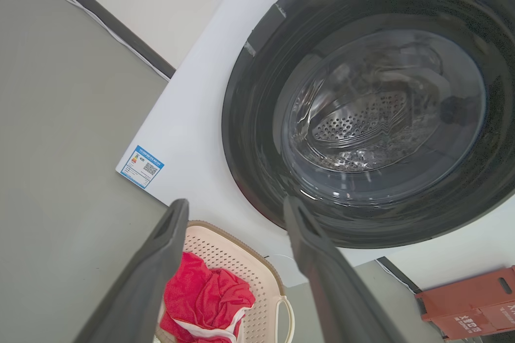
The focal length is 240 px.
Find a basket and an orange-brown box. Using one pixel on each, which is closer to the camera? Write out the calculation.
Basket: at (226, 248), depth ≈ 56.8 cm
Orange-brown box: at (480, 302), depth ≈ 92.7 cm
Compare the depths: 56.8 < 92.7
Closer to the camera: basket
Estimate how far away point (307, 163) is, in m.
0.483
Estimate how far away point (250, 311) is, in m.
0.560
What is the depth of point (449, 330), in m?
1.033
